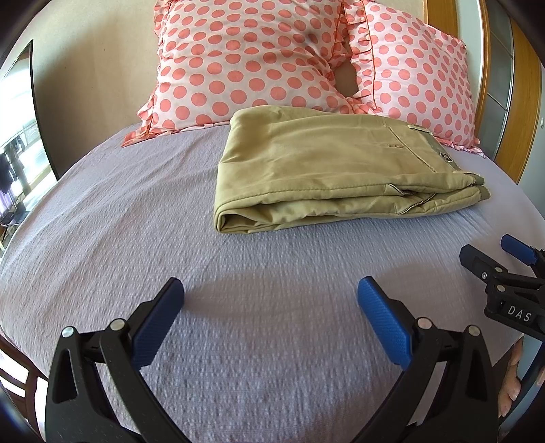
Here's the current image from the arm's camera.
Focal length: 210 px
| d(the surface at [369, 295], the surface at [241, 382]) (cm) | 8 |
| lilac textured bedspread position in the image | [136, 239] |
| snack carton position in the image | no snack carton visible |
